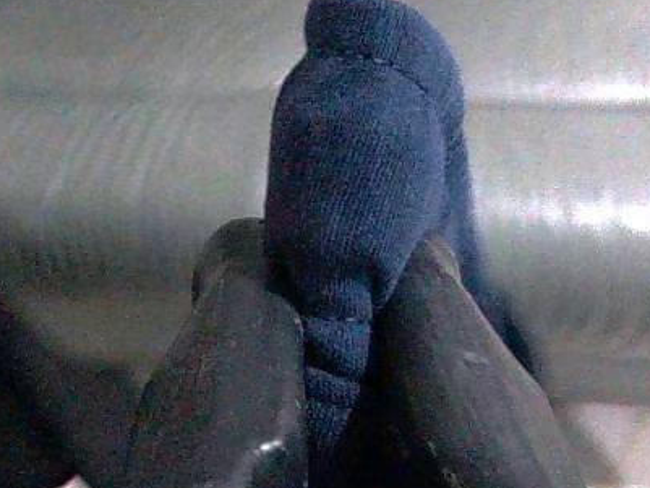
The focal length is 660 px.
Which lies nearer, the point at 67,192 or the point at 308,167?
the point at 308,167

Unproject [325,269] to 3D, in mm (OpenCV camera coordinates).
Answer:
(0, 3, 72)

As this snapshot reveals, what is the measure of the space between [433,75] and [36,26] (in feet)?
2.933

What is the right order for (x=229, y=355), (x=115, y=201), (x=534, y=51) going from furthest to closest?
(x=534, y=51), (x=115, y=201), (x=229, y=355)

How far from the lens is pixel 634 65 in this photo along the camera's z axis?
0.736 metres

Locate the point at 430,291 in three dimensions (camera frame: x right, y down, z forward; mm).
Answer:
(12, 5, 76)

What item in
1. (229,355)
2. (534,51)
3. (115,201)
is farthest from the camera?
(534,51)

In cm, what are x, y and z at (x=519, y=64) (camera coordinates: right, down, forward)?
(21.6, -20.1, 74.7)

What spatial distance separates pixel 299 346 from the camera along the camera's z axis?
2.74 inches

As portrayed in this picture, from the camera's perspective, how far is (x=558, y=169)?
2.024 feet

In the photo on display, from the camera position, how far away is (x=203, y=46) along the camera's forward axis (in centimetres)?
78.9

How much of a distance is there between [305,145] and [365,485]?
0.038 metres

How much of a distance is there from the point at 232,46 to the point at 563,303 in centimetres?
47.2

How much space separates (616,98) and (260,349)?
728 mm

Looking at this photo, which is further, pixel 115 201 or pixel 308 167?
pixel 115 201

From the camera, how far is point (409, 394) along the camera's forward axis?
0.066 m

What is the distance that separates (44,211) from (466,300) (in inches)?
23.33

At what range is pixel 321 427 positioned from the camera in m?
0.072

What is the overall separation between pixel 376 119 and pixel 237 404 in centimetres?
3.4

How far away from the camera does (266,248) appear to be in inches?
3.14

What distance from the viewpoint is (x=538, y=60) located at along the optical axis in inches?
29.47

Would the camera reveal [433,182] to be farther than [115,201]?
No

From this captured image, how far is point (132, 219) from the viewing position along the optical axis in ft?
1.945
